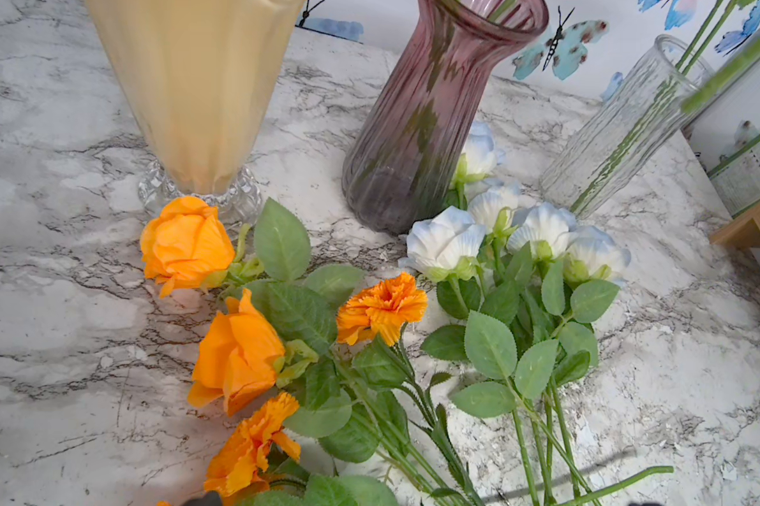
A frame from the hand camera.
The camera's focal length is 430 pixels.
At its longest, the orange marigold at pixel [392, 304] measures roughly 62 millimeters.
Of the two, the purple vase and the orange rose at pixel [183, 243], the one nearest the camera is the orange rose.
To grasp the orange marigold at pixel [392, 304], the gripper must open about 42 millimeters.
